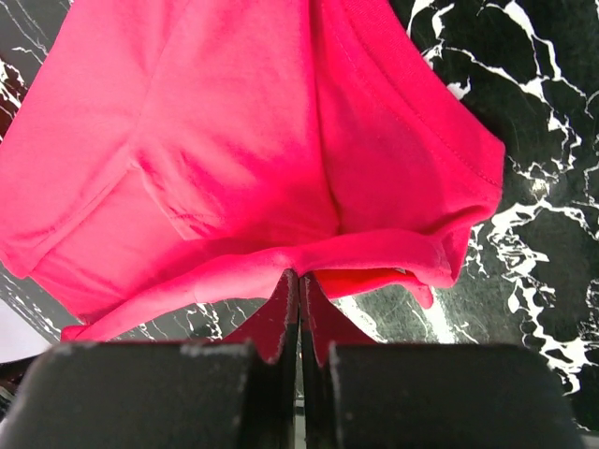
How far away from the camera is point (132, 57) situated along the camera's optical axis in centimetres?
23.3

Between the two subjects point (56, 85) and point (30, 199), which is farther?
point (30, 199)

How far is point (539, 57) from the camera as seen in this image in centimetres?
15.8

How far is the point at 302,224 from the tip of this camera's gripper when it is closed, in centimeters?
11.1

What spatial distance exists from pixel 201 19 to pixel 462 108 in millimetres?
144

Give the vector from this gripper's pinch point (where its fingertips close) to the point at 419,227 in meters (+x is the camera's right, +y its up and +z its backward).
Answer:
(0.073, 0.020, -0.075)

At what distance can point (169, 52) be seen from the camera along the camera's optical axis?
21.8 centimetres

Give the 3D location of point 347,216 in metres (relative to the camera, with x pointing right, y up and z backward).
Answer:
(0.029, 0.008, -0.244)

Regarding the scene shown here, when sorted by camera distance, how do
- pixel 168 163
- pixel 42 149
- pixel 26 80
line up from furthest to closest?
pixel 42 149, pixel 26 80, pixel 168 163

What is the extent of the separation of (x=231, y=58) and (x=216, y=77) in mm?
17

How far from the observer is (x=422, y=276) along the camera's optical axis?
19.5cm

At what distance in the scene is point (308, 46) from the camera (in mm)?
186

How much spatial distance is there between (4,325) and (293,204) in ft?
2.443

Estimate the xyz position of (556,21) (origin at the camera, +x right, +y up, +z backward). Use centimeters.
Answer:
(10.4, 8.5, -14.9)

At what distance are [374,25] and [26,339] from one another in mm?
860

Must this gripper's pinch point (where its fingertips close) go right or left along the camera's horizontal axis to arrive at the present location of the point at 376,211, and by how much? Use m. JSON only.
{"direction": "right", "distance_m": 0.048}

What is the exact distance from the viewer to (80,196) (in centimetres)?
35.4

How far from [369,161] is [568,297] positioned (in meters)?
0.148

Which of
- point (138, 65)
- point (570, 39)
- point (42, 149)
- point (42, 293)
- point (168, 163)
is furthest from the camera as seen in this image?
point (42, 293)

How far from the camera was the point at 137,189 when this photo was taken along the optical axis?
1.033ft

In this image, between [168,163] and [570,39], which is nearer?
[570,39]

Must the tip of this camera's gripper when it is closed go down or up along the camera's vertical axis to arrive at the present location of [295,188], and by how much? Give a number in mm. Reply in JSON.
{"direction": "up", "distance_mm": 46}

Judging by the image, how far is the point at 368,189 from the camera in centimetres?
22.6

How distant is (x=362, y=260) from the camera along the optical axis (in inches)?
6.74

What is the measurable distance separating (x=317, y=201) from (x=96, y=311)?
0.437 m

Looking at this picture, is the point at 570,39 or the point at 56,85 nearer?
the point at 570,39

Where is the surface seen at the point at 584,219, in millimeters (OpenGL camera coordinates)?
(148, 5, -190)
